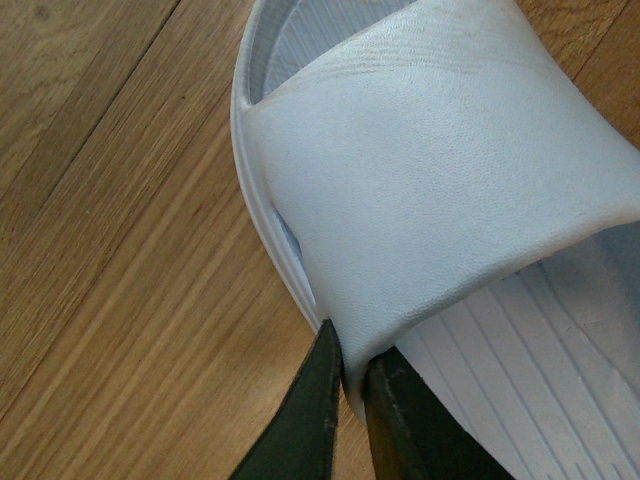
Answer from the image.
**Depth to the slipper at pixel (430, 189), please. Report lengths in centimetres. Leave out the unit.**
7.9

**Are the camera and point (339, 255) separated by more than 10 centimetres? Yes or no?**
no

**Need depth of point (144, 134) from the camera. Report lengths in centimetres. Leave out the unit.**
15.3

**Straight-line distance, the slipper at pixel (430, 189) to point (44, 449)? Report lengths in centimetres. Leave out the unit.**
17.7

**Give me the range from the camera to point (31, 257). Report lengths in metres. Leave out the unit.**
0.156

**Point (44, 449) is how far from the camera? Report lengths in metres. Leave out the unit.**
0.156

